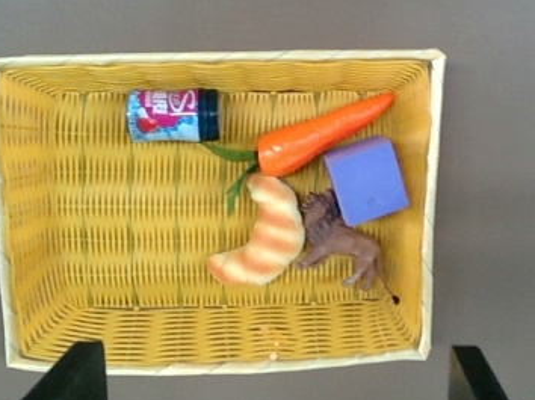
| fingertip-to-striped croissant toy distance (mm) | 385 |
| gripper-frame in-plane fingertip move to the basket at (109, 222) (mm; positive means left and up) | (192, -62) |
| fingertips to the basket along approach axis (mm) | 401 |
